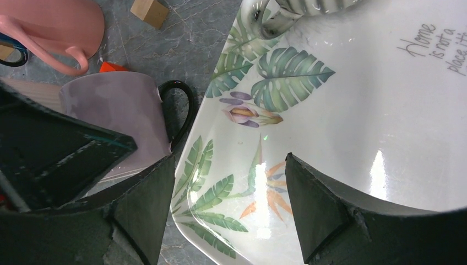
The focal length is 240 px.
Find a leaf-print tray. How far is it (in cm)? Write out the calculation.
Position in the image: (311, 91)
Opposite edges: (191, 132), (430, 132)
Apparent span = 430 − 191 = 239 px
True span ≈ 18.8 cm
Distance from the camera = focal length × true span ÷ apparent span = 240 × 18.8 ÷ 239 = 18.9 cm
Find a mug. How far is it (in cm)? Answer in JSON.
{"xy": [69, 38], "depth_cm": 28.5}
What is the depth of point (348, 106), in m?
0.184
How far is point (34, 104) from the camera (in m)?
0.131
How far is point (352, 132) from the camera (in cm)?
18.2
